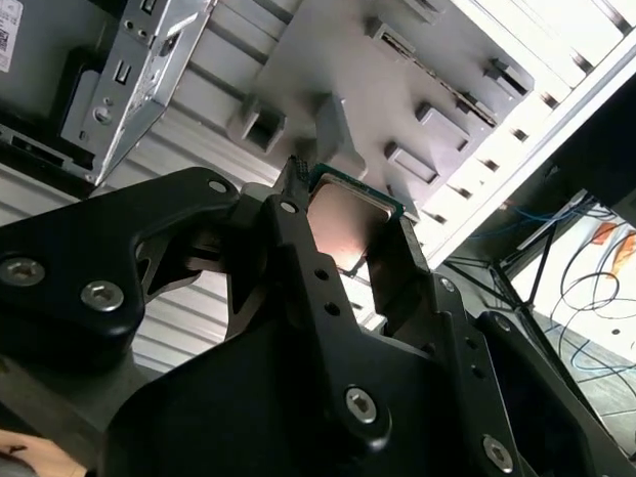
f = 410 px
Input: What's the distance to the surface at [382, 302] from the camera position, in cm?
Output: Approximately 14.1 centimetres.
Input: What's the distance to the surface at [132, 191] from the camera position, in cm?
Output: Approximately 9.3 centimetres.
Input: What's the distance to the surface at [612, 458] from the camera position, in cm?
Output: Approximately 8.6 centimetres.
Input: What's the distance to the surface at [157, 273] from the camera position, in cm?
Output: Approximately 10.1 centimetres.
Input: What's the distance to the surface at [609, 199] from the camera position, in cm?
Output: Approximately 105.0 centimetres.
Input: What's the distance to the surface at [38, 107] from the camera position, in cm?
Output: Approximately 21.9 centimetres.
